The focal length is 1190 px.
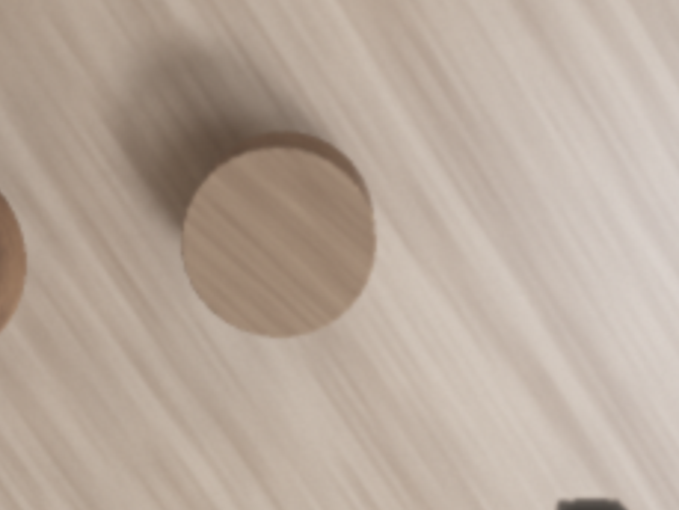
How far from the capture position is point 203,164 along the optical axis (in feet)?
0.668

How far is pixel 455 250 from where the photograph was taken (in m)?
0.207

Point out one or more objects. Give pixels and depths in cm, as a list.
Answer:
- cylinder [280, 235]: 18.6 cm

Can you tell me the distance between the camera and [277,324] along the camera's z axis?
0.189 meters

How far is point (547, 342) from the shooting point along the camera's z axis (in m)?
0.210

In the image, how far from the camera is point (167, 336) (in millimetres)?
211
